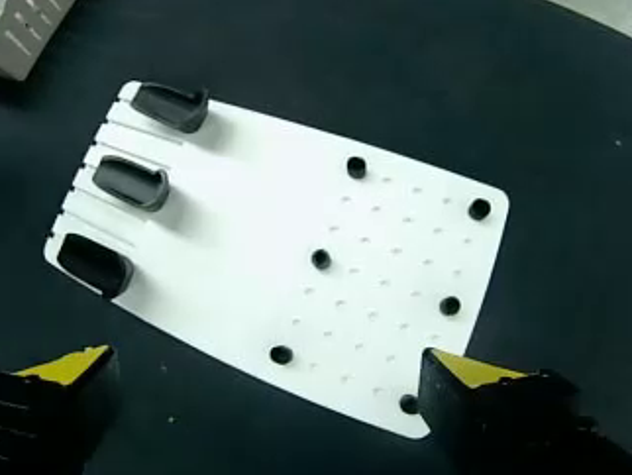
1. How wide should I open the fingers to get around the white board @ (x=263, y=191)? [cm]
The span of the white board @ (x=263, y=191) from edge to edge is 15.9 centimetres.
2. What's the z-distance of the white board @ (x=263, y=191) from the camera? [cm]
The white board @ (x=263, y=191) sits 26.4 centimetres from the camera.
